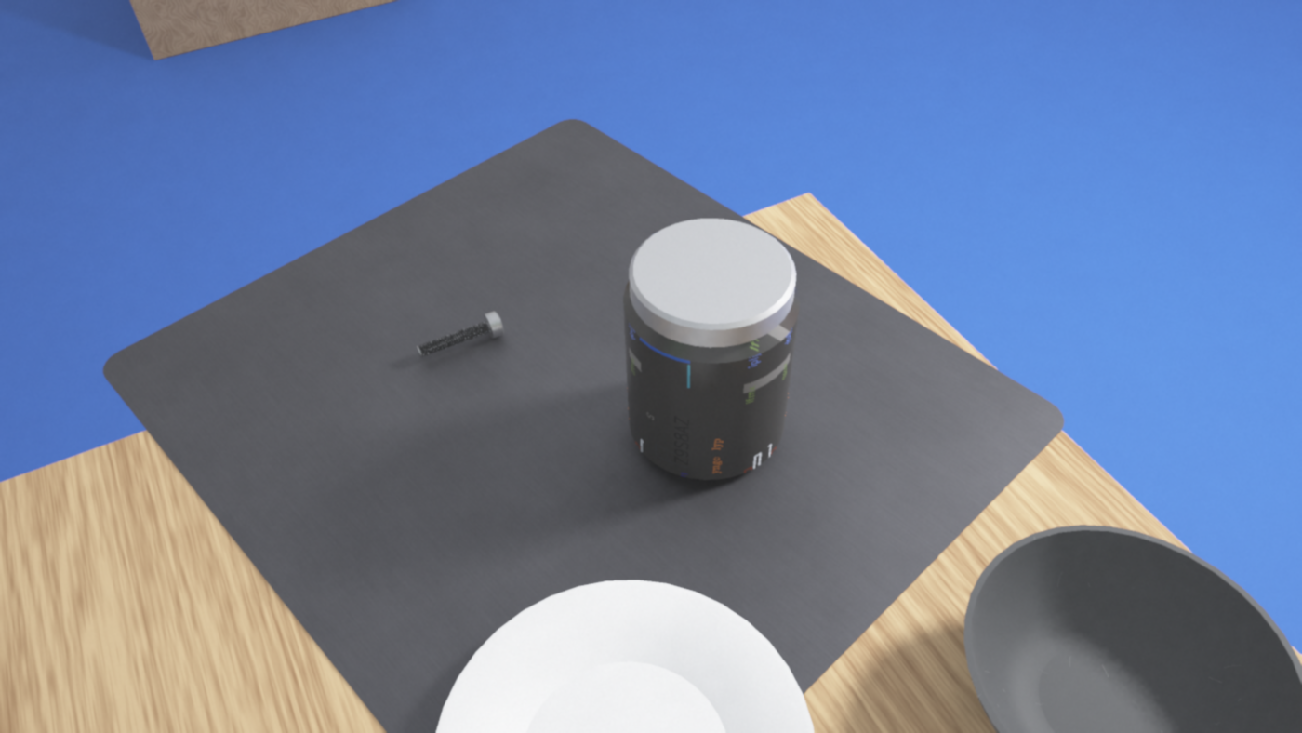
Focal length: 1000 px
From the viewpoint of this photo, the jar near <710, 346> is 45cm away.
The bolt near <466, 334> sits 59cm from the camera.
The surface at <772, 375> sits 48cm from the camera.
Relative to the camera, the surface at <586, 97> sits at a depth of 190cm.
